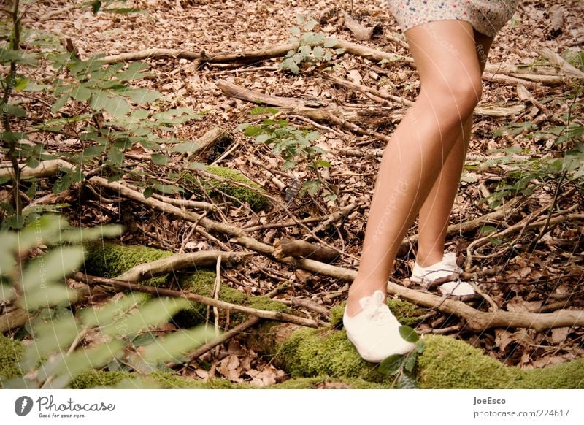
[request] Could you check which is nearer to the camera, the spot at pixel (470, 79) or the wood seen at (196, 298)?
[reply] the spot at pixel (470, 79)
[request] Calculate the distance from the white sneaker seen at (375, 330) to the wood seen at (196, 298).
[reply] approximately 42 centimetres
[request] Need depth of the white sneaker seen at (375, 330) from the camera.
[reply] approximately 123 centimetres
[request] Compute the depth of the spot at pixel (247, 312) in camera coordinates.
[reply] approximately 141 centimetres
